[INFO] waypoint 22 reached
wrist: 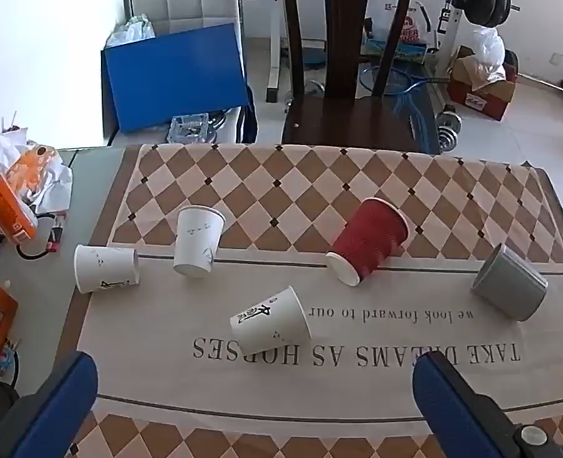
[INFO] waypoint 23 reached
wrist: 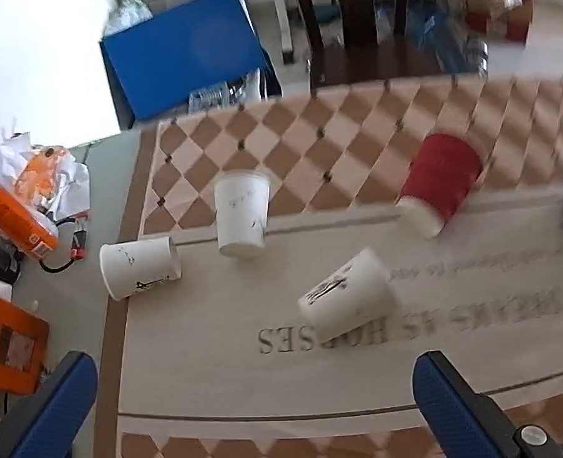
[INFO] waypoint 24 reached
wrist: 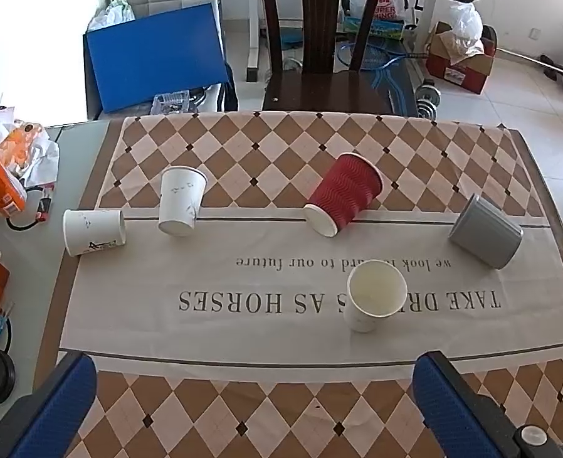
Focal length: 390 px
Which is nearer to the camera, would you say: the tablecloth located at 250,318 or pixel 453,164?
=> The nearer one is the tablecloth located at 250,318.
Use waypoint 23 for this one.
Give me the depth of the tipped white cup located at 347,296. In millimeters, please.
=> 375 mm from the camera.
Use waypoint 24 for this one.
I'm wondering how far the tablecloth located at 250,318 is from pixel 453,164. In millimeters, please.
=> About 485 mm, straight-line.
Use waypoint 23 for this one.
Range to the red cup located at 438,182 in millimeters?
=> 415 mm, roughly.
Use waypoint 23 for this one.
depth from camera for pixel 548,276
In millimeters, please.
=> Pixel 548,276 sits about 396 mm away.
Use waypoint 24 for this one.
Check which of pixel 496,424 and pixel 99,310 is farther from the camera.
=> The more distant is pixel 99,310.
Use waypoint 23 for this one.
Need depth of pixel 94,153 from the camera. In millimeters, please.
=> Pixel 94,153 sits about 657 mm away.
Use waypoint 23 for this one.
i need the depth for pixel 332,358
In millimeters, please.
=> Close to 404 mm.
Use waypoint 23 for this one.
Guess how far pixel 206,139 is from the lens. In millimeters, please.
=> I'd estimate 610 mm.
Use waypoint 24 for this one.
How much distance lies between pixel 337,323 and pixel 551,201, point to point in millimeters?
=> It comes to 541 mm.
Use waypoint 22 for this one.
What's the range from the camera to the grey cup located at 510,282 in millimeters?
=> 491 mm from the camera.
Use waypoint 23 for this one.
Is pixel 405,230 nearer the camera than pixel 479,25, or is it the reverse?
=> Pixel 405,230, it seems.
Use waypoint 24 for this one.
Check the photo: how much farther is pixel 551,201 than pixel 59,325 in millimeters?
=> The gap is 161 mm.
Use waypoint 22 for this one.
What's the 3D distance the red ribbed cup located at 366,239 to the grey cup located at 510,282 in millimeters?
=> I get 232 mm.
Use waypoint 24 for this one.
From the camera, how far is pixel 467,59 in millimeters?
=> 1929 mm or so.
